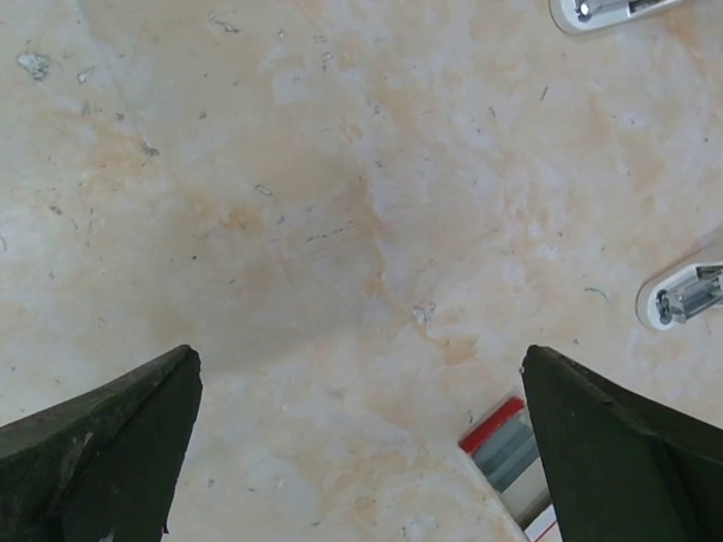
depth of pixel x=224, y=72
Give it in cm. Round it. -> 20cm.
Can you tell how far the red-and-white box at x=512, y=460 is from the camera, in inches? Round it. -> 10in.
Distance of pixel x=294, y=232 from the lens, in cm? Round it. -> 22cm.
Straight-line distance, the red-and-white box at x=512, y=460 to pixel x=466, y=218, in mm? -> 119mm.
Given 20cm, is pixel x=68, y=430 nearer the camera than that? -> Yes.
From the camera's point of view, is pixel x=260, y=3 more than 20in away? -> No.
